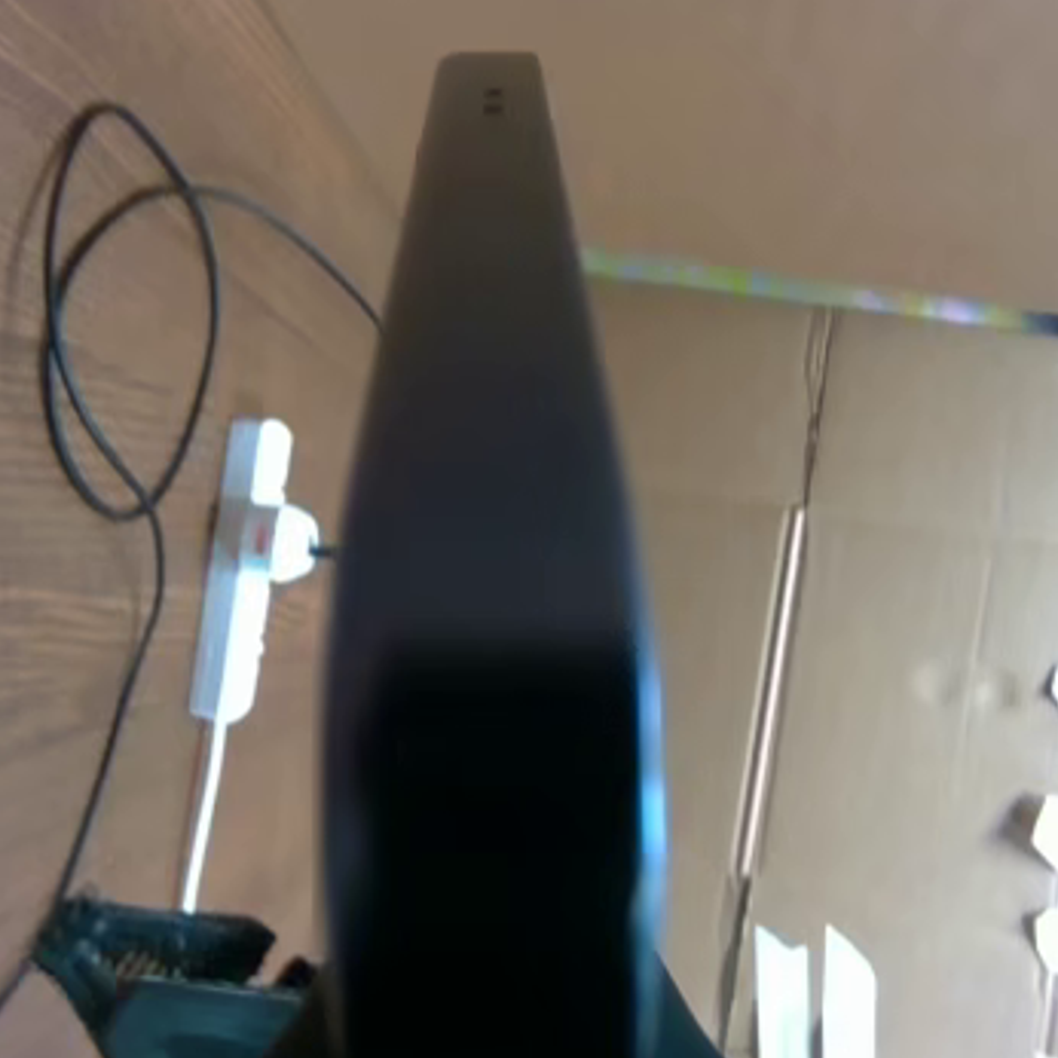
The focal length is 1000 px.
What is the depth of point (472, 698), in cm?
5.1
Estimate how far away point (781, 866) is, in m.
1.019
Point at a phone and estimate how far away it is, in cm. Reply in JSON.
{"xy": [484, 524], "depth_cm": 5.7}
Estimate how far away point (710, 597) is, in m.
1.037
